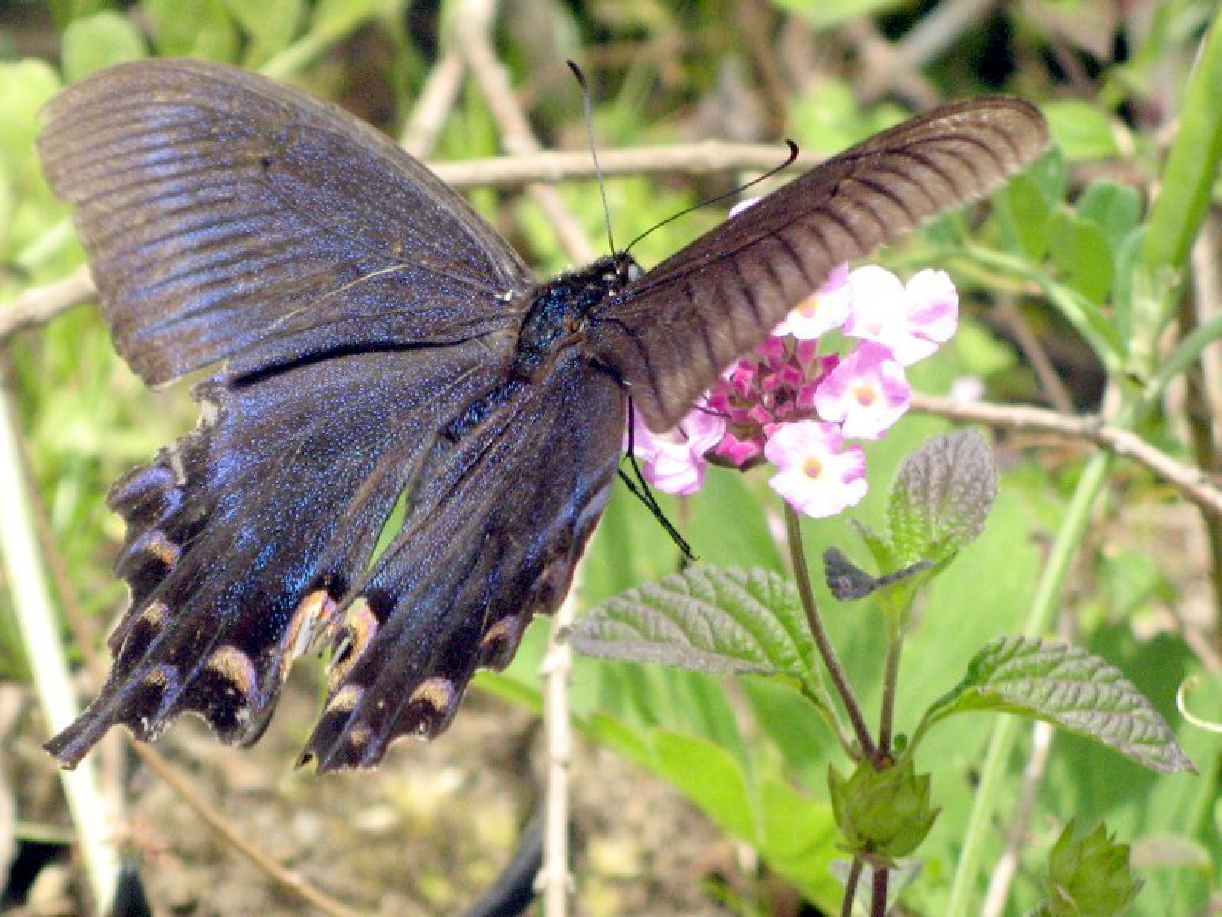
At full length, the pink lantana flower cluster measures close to 1.3 inches.
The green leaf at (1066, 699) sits 7.3 inches from the camera.
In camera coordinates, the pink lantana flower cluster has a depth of 7.9 inches.
